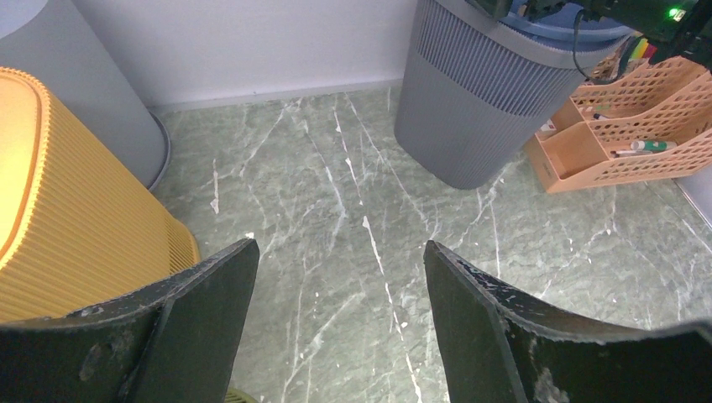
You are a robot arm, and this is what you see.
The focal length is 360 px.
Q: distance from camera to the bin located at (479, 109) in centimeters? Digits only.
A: 46.6
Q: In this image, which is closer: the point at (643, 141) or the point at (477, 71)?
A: point at (477, 71)
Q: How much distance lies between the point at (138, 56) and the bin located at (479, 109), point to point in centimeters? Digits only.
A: 53.1
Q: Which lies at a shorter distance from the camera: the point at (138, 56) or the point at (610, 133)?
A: point at (138, 56)
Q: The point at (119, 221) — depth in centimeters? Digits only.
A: 32.5
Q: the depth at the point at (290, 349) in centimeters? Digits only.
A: 47.5
